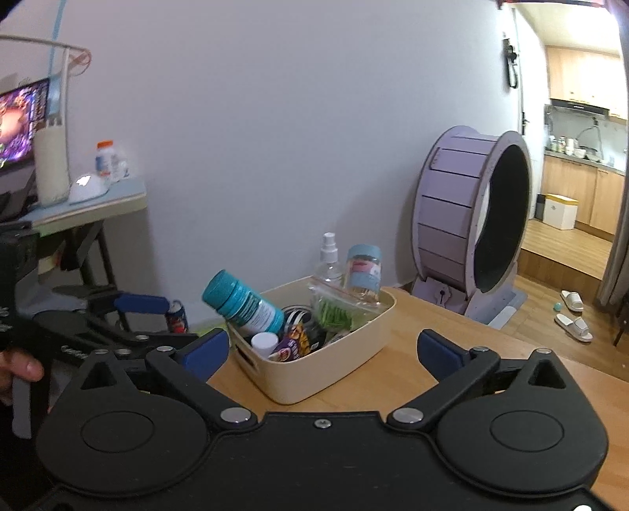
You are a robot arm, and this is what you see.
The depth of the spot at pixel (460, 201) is 966 mm.
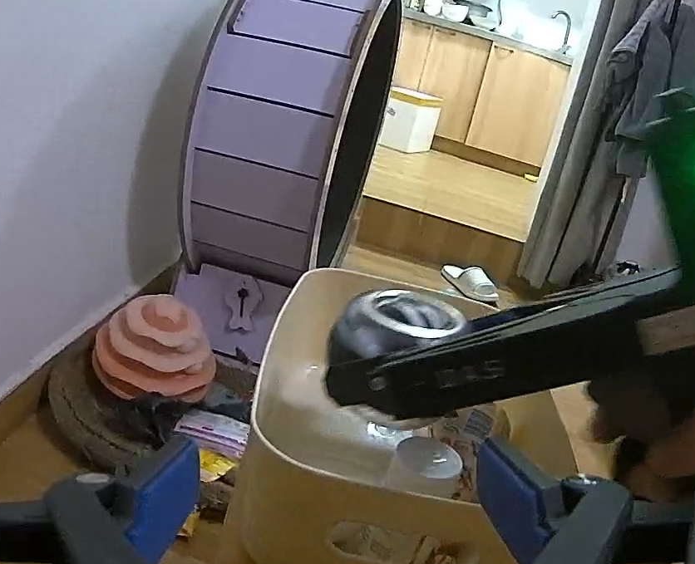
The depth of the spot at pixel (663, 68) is 1580 mm.
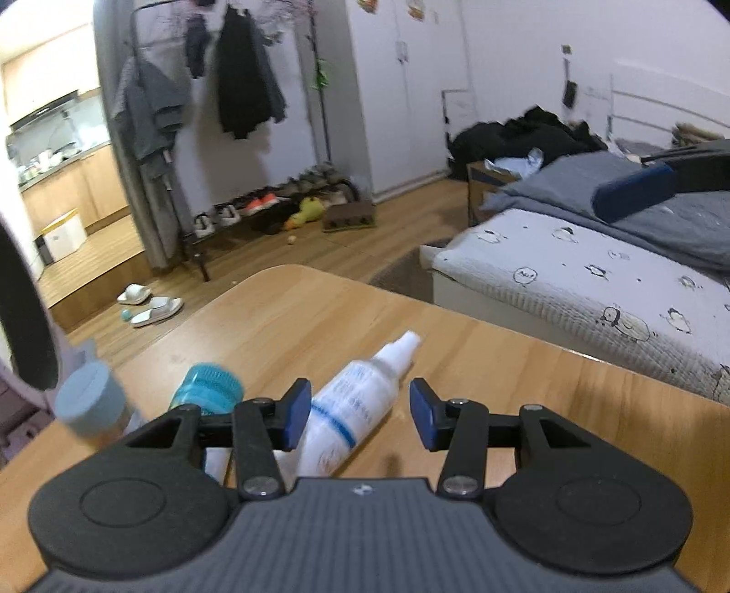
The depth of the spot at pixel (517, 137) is 1093 mm.
